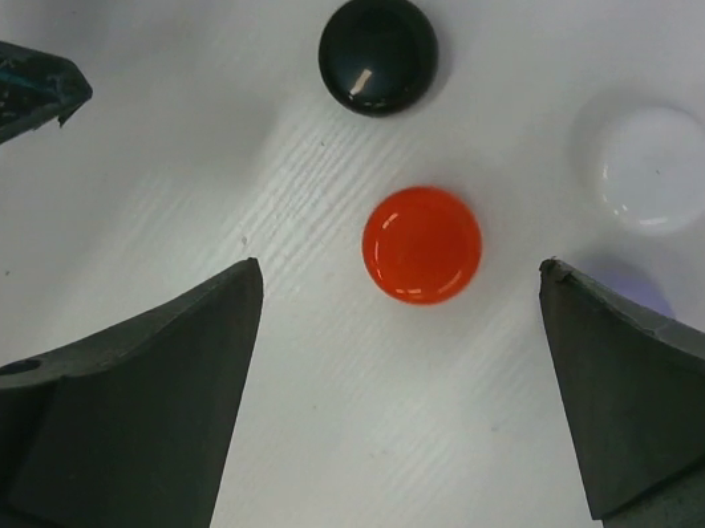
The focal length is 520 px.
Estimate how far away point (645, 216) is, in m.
0.195
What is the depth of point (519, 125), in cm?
21.6
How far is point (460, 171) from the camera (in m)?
0.222
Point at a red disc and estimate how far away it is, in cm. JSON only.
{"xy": [422, 246], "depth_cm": 20.8}
